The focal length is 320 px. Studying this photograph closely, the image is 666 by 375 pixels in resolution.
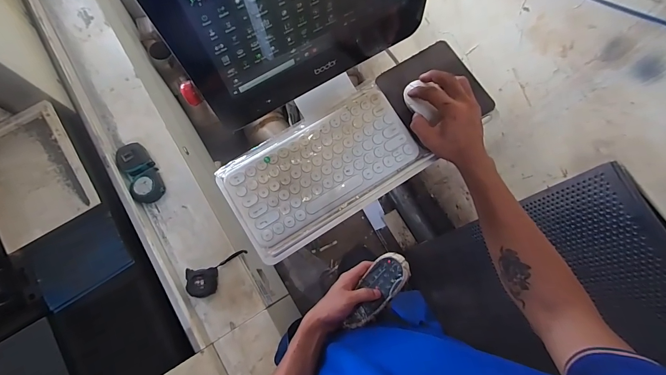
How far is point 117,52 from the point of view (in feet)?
3.023

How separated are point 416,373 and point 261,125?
132.6cm

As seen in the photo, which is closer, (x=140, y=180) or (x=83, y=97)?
(x=140, y=180)

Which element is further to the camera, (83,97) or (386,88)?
(83,97)

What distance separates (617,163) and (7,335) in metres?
1.382

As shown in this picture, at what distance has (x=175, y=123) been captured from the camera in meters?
1.081

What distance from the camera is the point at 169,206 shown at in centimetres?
81.6

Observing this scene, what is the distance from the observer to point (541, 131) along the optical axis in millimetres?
807

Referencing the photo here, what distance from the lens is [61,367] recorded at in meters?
0.691

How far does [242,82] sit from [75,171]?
624 mm

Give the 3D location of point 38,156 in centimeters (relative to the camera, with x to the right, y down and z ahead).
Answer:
(-72.6, -7.5, 77.0)

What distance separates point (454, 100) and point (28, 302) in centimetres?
102.4

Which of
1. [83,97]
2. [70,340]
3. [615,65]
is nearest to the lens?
[615,65]

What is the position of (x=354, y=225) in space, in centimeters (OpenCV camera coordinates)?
(10.3, 19.2, 162.3)

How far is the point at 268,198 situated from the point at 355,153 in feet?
0.491

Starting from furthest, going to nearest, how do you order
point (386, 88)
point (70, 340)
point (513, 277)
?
point (70, 340), point (386, 88), point (513, 277)

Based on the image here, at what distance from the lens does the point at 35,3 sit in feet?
3.145

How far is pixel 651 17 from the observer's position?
0.507 m

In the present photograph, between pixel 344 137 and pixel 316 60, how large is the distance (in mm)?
144

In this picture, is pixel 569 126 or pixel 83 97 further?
pixel 83 97

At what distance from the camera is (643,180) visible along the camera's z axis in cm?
64.4

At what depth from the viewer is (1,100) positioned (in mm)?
733

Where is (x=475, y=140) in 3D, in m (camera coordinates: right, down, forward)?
(0.206, -0.067, 0.481)
